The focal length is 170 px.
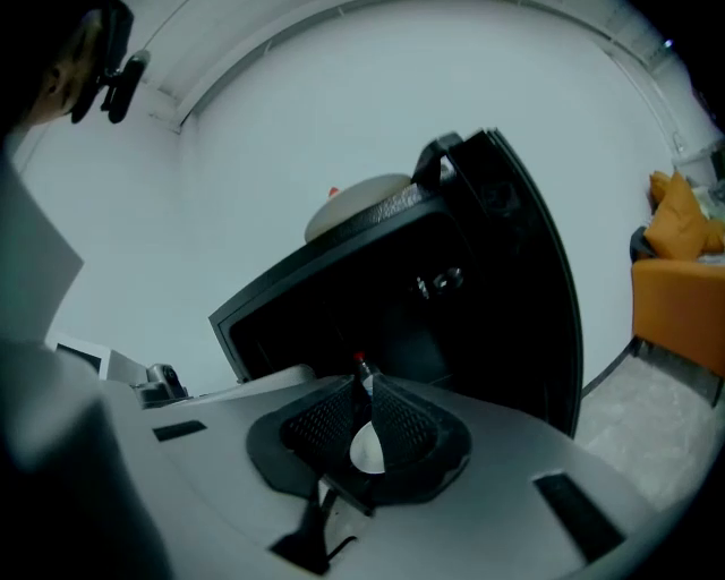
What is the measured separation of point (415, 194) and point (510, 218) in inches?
3.41

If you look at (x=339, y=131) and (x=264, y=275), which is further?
(x=339, y=131)

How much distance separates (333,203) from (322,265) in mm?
61

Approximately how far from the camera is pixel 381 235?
15.6cm

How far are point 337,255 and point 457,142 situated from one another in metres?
0.143

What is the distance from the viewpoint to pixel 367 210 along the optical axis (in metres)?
0.157

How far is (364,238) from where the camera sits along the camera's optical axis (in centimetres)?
15.9

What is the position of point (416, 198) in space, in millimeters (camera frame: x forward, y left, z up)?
(148, -50, 87)

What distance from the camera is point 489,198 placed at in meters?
0.099

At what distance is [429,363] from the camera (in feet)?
1.516

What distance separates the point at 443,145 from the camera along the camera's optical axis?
103mm

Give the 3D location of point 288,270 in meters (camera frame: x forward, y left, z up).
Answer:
(0.176, 0.081, 0.022)

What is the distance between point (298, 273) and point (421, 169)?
0.157 metres

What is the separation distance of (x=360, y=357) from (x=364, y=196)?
417 mm

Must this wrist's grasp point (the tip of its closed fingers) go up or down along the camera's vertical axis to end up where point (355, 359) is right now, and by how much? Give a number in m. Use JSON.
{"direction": "down", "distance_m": 0.142}

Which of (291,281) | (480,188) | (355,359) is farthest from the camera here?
(355,359)

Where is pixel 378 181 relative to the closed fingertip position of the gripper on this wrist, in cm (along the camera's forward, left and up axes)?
(3.0, -2.1, 14.9)

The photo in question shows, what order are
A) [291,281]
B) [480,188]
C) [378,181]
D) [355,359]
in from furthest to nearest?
[355,359]
[291,281]
[378,181]
[480,188]

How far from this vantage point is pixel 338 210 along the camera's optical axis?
14.9cm

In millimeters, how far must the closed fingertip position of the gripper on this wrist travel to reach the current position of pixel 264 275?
148

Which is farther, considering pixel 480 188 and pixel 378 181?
pixel 378 181

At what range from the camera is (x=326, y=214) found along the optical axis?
0.150 meters

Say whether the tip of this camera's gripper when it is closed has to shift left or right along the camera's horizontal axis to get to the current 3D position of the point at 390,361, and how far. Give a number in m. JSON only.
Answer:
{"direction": "right", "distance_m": 0.086}

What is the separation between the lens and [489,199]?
0.326 ft

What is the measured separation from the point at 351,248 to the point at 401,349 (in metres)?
0.395

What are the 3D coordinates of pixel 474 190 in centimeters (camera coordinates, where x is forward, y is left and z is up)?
(10.4, -8.2, 7.4)

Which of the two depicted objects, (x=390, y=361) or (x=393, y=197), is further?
(x=390, y=361)
